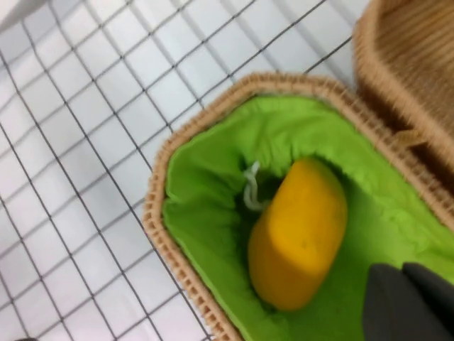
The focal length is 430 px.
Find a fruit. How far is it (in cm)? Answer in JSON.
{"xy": [295, 239], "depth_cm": 30.3}
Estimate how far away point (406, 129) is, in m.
0.284
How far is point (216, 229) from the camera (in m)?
0.337
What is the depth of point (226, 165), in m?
0.343
